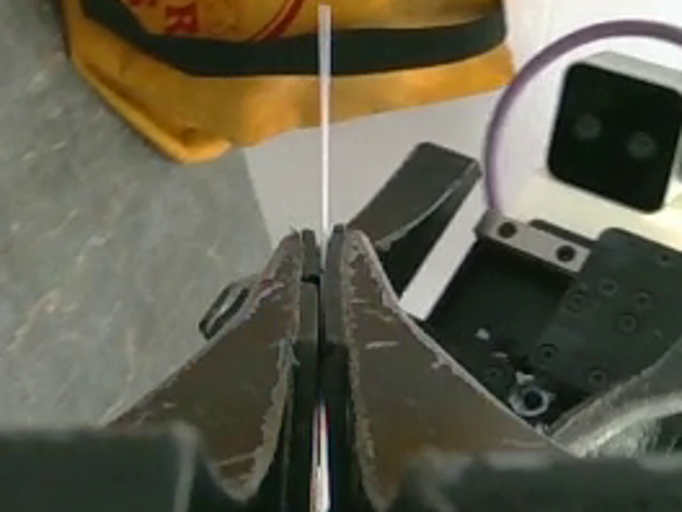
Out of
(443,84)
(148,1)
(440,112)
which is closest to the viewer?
(148,1)

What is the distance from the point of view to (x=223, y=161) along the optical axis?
2.460ft

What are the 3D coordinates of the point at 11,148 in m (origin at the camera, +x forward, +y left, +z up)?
(0.503, 0.165, 0.054)

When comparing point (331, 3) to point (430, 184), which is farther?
point (331, 3)

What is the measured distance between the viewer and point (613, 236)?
0.30 meters

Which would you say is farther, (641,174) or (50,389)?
(50,389)

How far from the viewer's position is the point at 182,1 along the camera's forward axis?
52.7 cm

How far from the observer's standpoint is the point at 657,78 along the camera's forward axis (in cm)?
30.5

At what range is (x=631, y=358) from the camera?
27.6 cm

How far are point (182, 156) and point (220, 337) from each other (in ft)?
1.81

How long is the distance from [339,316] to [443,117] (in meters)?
0.69

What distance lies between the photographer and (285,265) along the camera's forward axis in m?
0.13

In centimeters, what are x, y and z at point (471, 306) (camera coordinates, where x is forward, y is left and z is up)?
(31.0, -3.9, -1.5)

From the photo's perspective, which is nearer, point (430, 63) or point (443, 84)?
point (430, 63)

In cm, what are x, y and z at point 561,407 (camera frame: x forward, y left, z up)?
(27.9, -5.9, -4.0)

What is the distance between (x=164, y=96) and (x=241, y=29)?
0.08 metres

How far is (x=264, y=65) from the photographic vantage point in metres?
0.52

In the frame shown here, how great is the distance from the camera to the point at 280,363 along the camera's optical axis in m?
0.10

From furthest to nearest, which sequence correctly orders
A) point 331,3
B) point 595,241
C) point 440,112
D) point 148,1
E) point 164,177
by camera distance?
point 440,112, point 164,177, point 148,1, point 331,3, point 595,241

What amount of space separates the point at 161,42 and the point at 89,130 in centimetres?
7.6

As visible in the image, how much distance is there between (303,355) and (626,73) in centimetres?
23.5

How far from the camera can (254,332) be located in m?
0.11

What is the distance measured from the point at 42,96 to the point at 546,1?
15.69 inches
